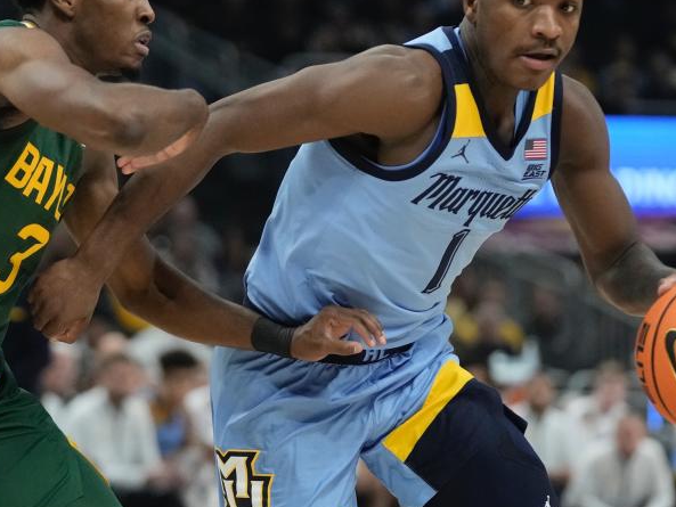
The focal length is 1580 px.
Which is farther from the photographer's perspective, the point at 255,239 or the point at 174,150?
the point at 255,239

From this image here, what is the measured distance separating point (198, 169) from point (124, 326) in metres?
6.73

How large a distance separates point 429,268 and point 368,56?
615 mm

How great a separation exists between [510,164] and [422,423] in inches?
29.9

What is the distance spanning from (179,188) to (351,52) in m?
11.4

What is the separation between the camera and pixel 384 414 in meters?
4.34

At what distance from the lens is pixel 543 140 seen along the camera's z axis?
4266mm

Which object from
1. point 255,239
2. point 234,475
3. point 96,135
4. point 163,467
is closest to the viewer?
point 96,135

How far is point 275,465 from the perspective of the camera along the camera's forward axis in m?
4.28

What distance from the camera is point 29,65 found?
11.5 feet

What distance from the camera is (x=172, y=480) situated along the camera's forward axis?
27.8ft

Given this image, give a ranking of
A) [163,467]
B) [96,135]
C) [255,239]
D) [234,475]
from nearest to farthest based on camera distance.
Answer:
[96,135]
[234,475]
[163,467]
[255,239]

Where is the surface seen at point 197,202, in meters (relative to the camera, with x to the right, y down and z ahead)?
(-1.20, -0.44, 13.47)

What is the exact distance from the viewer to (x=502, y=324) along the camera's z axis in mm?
11383

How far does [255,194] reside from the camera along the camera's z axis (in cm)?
1362

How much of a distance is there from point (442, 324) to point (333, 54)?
34.7ft

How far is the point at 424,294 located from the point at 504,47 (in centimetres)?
72

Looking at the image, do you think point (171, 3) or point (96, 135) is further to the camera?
point (171, 3)

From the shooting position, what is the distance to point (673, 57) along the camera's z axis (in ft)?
62.5

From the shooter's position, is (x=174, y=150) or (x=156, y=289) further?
(x=156, y=289)

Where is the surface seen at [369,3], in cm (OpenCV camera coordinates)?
(34, -267, 1683)

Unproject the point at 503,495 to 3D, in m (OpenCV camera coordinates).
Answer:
(0.44, 0.65, 4.25)

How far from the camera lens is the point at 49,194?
386cm
